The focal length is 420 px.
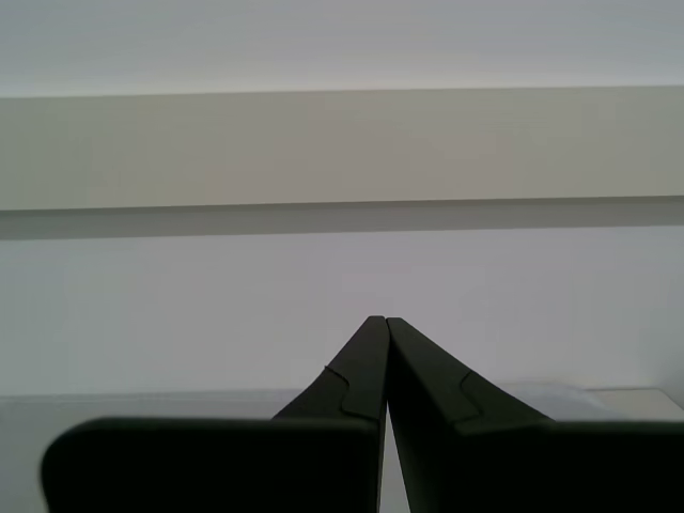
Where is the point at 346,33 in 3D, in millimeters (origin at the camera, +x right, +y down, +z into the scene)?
(-2, -233, 426)

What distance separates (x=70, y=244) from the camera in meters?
0.52

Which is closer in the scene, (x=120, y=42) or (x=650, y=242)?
(x=120, y=42)

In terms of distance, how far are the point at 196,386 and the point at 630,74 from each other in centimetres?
66.0

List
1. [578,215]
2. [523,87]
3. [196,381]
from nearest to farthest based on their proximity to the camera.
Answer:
[523,87] → [578,215] → [196,381]

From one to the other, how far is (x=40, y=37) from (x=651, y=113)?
0.64 meters

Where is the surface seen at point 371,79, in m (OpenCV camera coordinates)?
(0.024, -0.191, 0.439)

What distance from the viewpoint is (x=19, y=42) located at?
1.412 feet

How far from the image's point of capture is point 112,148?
0.44 m

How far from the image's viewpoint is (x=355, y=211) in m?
0.51

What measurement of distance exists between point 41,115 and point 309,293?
1.154 feet

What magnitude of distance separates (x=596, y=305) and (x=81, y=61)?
2.223 ft

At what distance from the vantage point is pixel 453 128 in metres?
0.43

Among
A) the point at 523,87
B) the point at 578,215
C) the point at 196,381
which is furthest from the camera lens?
the point at 196,381

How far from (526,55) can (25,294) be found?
677 mm

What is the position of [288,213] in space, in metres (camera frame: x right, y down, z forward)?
(-0.074, -0.056, 0.506)

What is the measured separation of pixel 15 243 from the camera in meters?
0.52

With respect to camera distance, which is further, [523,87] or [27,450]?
[27,450]

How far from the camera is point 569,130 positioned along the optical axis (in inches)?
16.95

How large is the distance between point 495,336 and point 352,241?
0.24 meters

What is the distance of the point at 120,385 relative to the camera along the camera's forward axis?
593mm

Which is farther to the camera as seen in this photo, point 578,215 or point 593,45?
point 578,215

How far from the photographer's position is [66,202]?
0.46 m
